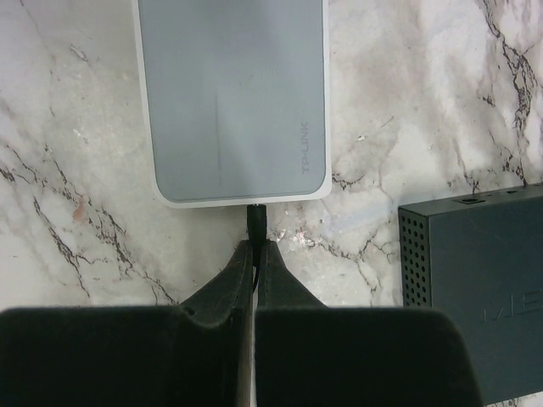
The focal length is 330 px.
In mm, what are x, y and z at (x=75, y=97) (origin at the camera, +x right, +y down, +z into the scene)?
(-80, -43, 133)

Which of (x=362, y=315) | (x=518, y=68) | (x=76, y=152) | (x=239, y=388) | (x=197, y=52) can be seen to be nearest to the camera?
(x=362, y=315)

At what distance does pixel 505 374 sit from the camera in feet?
0.515

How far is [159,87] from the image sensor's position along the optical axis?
0.384 feet

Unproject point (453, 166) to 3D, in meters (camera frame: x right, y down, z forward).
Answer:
(0.089, -0.019, 0.163)

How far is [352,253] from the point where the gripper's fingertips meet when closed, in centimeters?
4.7

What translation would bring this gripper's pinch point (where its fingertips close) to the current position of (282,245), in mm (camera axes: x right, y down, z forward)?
(10, -1, 8)

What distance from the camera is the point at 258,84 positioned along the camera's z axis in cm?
12.1

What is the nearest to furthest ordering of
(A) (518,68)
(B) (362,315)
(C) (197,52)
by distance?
(B) (362,315), (C) (197,52), (A) (518,68)

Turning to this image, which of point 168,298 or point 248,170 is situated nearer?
point 248,170

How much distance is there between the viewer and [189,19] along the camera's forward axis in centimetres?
11.5

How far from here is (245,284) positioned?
0.313ft

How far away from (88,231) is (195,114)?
0.072m

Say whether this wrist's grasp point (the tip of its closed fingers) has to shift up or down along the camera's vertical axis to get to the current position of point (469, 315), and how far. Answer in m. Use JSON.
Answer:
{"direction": "down", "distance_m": 0.030}

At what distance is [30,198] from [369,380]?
0.155 meters

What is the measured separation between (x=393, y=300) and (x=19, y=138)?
0.605 ft

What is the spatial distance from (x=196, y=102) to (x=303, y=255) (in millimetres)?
84

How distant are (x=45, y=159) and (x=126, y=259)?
0.173ft

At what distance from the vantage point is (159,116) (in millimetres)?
119

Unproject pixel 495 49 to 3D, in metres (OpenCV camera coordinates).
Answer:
(0.106, -0.074, 0.157)

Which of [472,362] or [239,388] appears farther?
[472,362]

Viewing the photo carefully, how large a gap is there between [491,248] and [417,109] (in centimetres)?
7.1

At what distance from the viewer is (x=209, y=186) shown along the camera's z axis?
125mm

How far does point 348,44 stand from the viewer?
0.480ft

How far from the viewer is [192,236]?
0.491 feet

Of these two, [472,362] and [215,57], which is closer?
[215,57]

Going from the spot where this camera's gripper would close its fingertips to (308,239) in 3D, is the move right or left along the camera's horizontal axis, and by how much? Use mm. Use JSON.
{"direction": "right", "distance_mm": 22}
